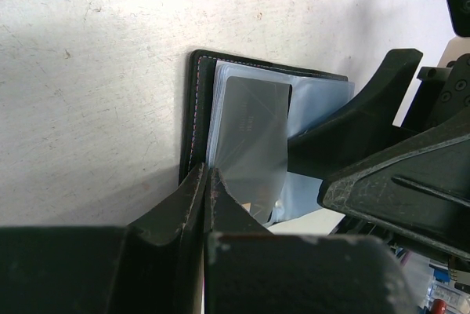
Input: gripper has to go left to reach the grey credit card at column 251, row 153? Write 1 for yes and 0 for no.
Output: 0
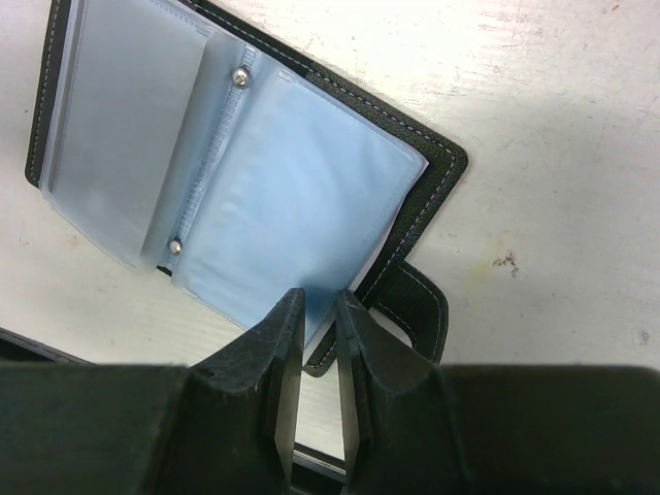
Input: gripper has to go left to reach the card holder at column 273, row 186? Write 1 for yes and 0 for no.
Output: 1
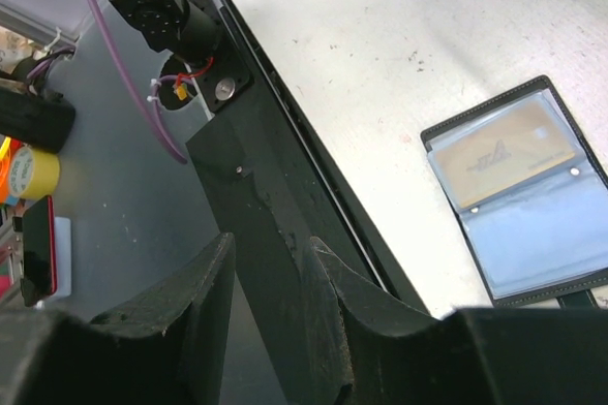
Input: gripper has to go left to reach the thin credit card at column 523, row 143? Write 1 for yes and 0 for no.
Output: 0
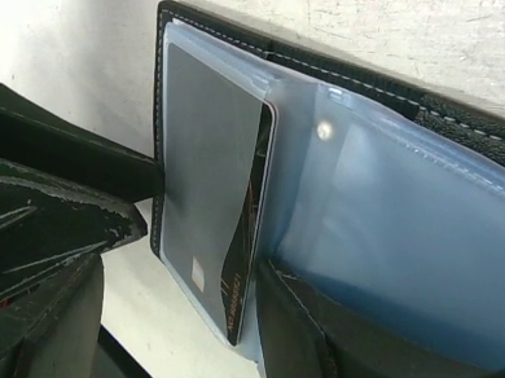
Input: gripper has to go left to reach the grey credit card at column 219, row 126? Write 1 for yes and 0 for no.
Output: 0
